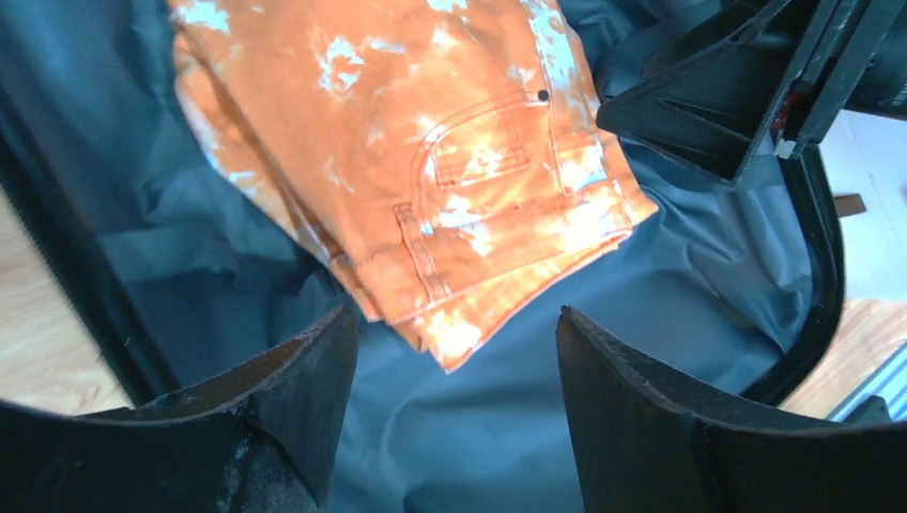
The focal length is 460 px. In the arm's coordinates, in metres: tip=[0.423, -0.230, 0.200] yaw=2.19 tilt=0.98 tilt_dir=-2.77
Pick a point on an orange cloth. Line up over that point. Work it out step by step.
Orange cloth: pixel (391, 117)
Going straight down, the gripper lands at: (388, 301)
Error right in the picture: about 0.003 m
Error up in the picture: about 0.107 m
Picture right, in the arm's axes = (cos(yaw), sin(yaw)) = (cos(2.19), sin(2.19)) = (-0.580, 0.814)
Picture up, in the arm's axes = (-sin(yaw), cos(yaw)) = (-0.814, -0.580)
Move = error right * picture right + error up * picture up = 0.003 * (-0.580, 0.814) + 0.107 * (-0.814, -0.580) = (-0.089, -0.060) m
New position = tip + move = (0.423, -0.230) + (-0.089, -0.060) = (0.334, -0.290) m
Length of the move = sqrt((-0.089)^2 + (-0.060)^2) = 0.107 m
Lined up already (within 0.02 m)? 0.107 >= 0.02, so no
